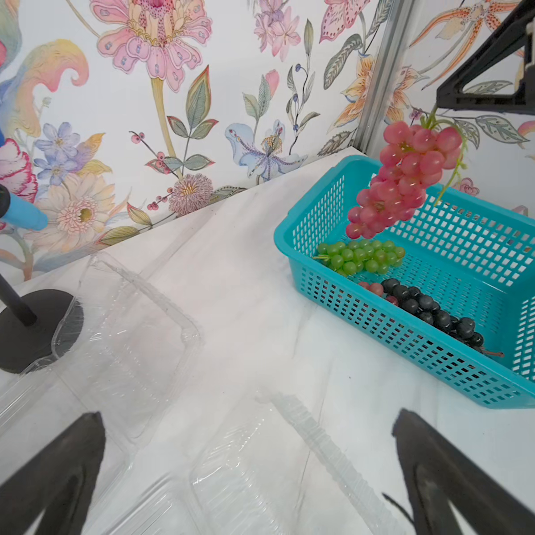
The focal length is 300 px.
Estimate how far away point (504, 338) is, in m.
0.41
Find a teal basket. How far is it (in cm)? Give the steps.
Location: (508, 272)
Edges: (426, 370), (490, 203)
Span in the image = sqrt((490 - 426)^2 + (370 - 203)^2) = 179 px
True span ≈ 24.7 cm
Depth = focal length * true span / span in the image = 300 * 24.7 / 179 = 41.4 cm
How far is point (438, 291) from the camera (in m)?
0.46
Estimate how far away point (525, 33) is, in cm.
17.9
